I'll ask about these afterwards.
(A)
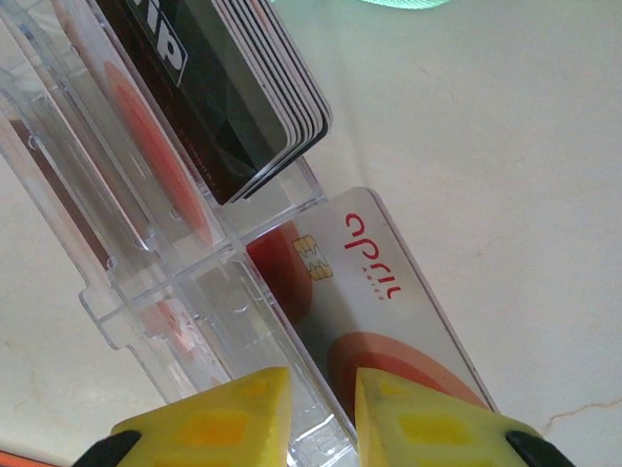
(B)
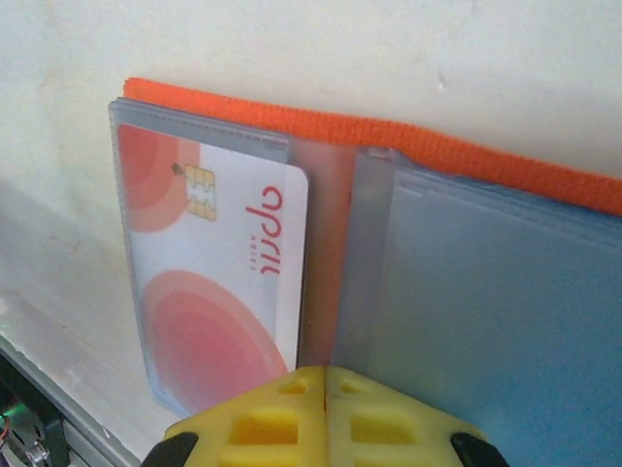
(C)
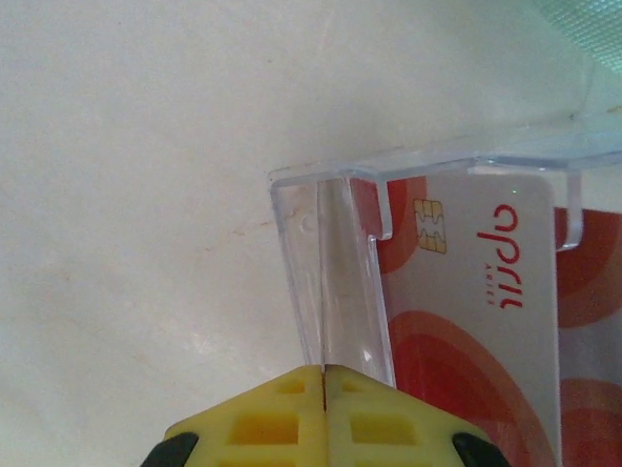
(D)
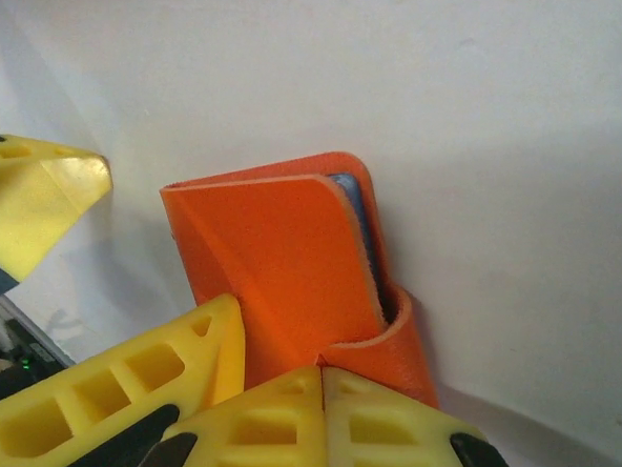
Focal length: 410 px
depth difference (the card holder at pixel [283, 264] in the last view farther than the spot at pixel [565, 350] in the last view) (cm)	2
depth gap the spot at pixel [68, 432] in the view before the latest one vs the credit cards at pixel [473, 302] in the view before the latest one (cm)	8
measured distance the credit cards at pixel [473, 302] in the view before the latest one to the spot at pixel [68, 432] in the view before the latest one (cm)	16
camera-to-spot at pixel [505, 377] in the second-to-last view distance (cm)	8
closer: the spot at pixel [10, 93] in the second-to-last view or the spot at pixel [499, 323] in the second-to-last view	spot at pixel [499, 323] in the second-to-last view
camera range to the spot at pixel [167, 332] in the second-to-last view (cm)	15
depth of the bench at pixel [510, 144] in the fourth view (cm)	7
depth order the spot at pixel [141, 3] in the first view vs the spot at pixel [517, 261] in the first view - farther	spot at pixel [517, 261] in the first view
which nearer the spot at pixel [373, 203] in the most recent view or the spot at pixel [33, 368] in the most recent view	spot at pixel [373, 203] in the most recent view
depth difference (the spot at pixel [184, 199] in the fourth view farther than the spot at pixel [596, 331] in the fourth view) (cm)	5
